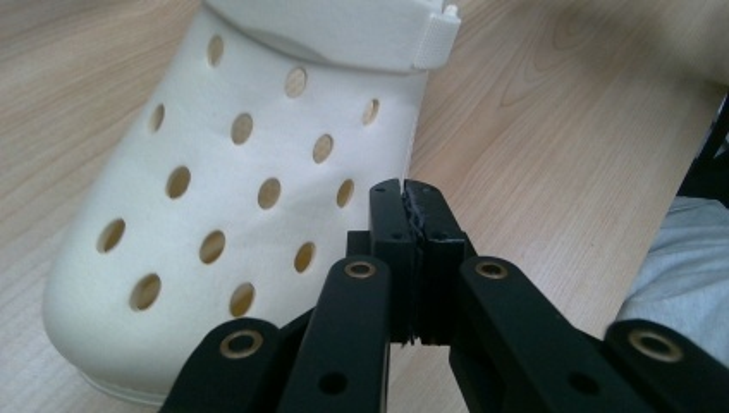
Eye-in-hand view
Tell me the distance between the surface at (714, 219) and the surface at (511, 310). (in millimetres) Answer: It's about 319 mm.
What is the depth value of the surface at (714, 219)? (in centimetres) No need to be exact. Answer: 28 cm.
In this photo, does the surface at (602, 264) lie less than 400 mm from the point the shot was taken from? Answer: yes
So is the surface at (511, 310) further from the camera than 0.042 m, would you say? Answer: yes
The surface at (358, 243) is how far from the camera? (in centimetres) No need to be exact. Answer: Roughly 9 cm.
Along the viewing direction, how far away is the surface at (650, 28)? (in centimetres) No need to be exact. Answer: Approximately 30 cm.
